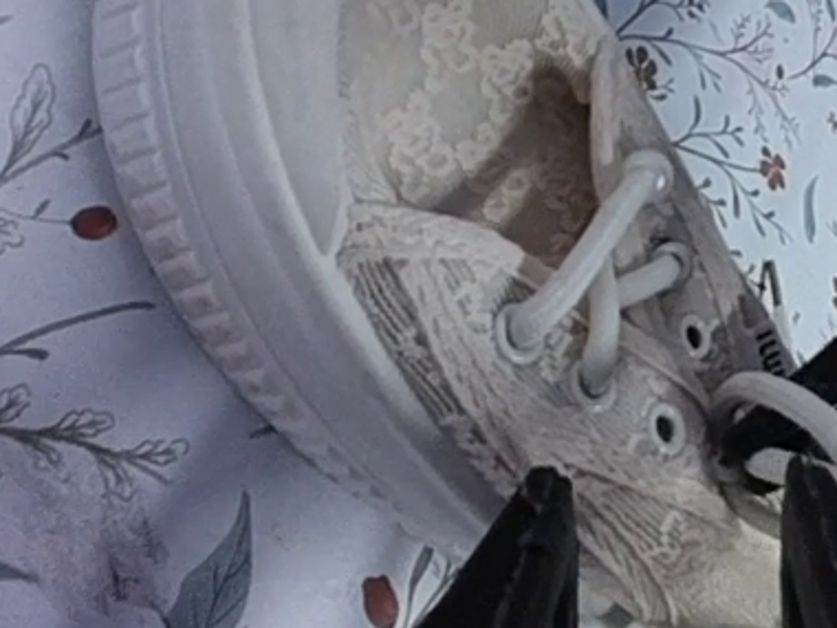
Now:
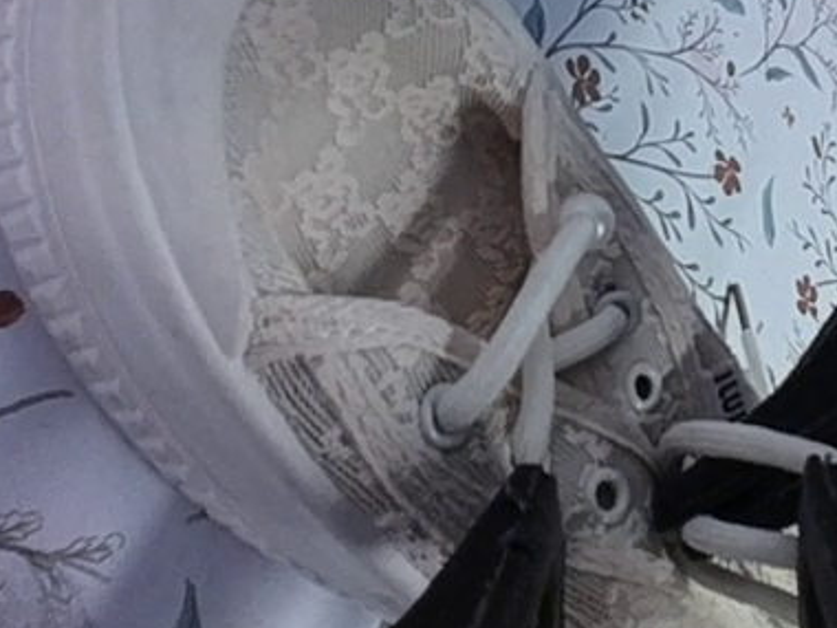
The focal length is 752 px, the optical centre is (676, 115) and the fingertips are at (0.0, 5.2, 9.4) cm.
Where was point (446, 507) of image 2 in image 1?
[511, 419]
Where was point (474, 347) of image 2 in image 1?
[544, 273]
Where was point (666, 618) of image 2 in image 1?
[712, 551]
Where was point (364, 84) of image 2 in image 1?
[452, 39]
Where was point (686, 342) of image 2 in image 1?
[730, 302]
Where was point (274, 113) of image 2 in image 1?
[376, 51]
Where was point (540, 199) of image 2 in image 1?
[608, 151]
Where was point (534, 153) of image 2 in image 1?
[602, 110]
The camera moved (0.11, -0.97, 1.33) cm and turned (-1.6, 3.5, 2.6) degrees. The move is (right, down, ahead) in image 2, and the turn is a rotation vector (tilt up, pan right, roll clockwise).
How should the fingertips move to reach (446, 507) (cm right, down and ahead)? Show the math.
Same point in image 1: (511, 419)
Lens distortion: too large to triangulate
Depth by eye ≈ 8.2 cm
Right of the camera ≈ -2.9 cm
Down from the camera ≈ 4.9 cm
From the fingertips = (right, down, depth) − fingertips = (-2.9, 4.9, 8.2) − (0.0, 5.2, 9.4) = (-2.9, -0.3, -1.2) cm
Between the fingers? maybe
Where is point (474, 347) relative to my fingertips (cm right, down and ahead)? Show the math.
Same point in image 1: (544, 273)
Lens distortion: too large to triangulate
Depth by eye ≈ 9.4 cm
Right of the camera ≈ -2.7 cm
Down from the camera ≈ 3.1 cm
From the fingertips = (right, down, depth) − fingertips = (-2.7, 3.1, 9.4) − (0.0, 5.2, 9.4) = (-2.7, -2.1, 0.0) cm
Between the fingers? no
